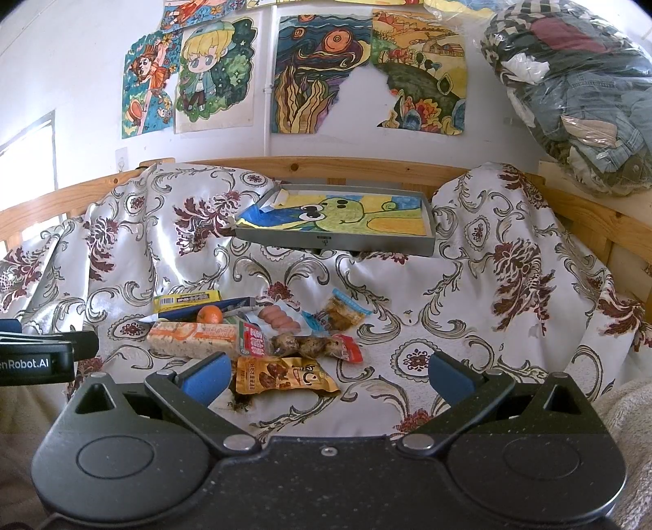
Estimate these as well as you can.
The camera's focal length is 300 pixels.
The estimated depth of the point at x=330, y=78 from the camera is 26.6 inches.
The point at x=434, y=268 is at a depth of 17.4 inches.
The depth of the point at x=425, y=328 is 15.3 inches.
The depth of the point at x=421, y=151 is 29.0 inches.
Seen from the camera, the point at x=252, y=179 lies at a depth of 25.7 inches.
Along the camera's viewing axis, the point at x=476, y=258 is 19.0 inches out.
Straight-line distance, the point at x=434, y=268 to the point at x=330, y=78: 23.1 inches.
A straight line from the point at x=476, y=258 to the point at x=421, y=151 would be 15.7 inches long.
